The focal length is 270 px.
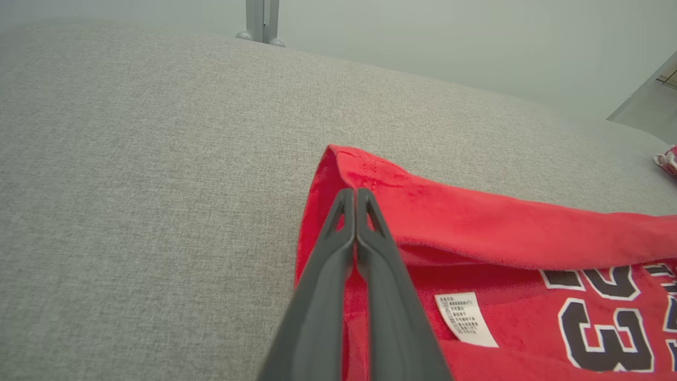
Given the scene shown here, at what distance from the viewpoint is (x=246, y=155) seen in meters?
0.18

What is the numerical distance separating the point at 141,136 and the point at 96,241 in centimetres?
7.3

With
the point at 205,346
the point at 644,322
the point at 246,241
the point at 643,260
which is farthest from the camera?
the point at 643,260

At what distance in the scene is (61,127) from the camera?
168 millimetres

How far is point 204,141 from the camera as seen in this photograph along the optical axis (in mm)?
180

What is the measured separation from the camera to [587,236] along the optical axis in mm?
185

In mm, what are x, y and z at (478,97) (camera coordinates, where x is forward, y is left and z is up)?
(332, -177, 118)

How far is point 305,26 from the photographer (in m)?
0.55

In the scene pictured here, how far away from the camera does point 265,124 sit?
7.94 inches

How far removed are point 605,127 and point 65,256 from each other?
596 millimetres

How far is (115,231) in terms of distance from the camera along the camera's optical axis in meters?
0.14

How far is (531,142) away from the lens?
27.4cm

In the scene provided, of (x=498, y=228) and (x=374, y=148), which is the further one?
(x=374, y=148)

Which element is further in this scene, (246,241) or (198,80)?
(198,80)

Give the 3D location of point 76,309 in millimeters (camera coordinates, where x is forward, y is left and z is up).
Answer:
(114, 111, -51)

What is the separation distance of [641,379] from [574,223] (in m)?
0.10

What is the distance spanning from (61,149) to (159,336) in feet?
0.43

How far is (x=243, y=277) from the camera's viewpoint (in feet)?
0.44

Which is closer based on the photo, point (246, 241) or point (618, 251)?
point (246, 241)

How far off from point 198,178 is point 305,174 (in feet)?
0.21

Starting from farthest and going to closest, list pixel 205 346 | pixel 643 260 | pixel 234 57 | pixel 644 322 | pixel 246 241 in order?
pixel 234 57 → pixel 643 260 → pixel 644 322 → pixel 246 241 → pixel 205 346

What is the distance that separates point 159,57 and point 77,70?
0.198 ft

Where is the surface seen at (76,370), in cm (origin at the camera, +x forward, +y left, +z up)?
(10.3, 10.2, -7.0)
